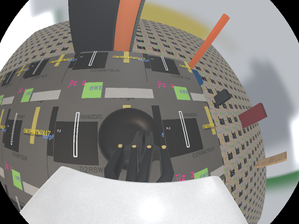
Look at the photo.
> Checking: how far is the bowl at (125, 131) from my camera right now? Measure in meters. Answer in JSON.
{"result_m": 0.222}
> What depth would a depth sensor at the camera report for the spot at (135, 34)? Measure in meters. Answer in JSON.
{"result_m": 1.209}
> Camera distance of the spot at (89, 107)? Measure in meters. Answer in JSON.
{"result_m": 0.223}
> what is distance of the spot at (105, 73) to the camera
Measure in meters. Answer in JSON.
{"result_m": 0.279}
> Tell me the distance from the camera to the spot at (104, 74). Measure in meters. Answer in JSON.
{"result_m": 0.276}
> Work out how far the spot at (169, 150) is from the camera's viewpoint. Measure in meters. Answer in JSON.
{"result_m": 0.233}
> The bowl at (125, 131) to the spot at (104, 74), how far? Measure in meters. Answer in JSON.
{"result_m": 0.189}
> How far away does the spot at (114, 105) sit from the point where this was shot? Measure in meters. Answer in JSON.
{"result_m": 0.245}
